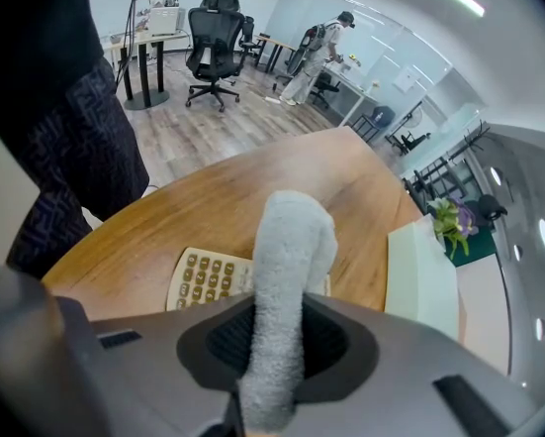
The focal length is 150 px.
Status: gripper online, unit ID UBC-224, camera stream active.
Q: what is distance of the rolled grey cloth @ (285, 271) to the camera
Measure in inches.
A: 3.8 inches, roughly.
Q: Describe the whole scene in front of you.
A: A rolled, pale grey cloth is at the gripper, above a wooden table with a cream-coloured keypad device on it. Someone in dark patterned shorts stands at the left, and a white box-like object and a plant with purple flowers are on the right. Behind the table is an office with a wood-look floor, desks, black chairs and another person in light clothes and a dark cap.
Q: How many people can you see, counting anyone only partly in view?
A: Two people
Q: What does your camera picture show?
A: It shows a gripper with a pale rolled cloth over a wooden table in an office, with a beige calculator-like device behind the cloth and people and chairs in the background.
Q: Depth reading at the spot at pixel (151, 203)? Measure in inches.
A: About 5.8 inches.
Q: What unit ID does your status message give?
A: The unit ID is UBC-224.
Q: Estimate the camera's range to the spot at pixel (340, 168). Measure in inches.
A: Its depth is about 11.1 inches.
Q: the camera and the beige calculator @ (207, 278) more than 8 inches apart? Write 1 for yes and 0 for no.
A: 0
